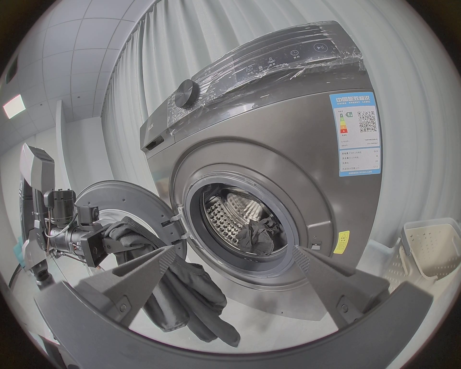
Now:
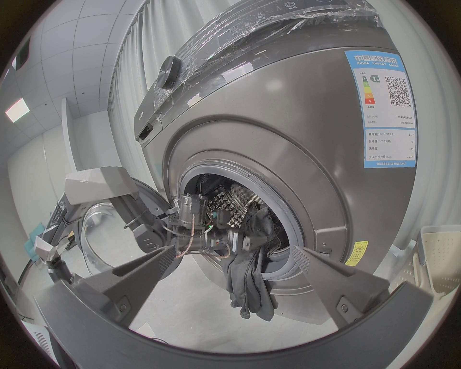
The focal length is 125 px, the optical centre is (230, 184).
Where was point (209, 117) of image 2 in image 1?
[223, 137]
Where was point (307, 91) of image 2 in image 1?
[299, 124]
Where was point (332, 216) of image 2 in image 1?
[319, 213]
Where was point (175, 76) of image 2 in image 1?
[193, 98]
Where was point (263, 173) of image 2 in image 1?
[265, 182]
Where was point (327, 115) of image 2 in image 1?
[312, 141]
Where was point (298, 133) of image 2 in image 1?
[292, 154]
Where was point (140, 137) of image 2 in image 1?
[146, 147]
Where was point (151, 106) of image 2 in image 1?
[164, 120]
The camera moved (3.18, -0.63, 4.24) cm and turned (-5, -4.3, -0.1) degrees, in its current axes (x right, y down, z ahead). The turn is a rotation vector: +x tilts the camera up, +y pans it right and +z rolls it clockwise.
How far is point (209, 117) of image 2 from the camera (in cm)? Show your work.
In image 1: (223, 137)
Lens distortion: too large to triangulate
Depth by eye ≈ 15.9 cm
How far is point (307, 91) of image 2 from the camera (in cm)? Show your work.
In image 1: (299, 124)
Lens distortion: too large to triangulate
Depth by eye ≈ 8.5 cm
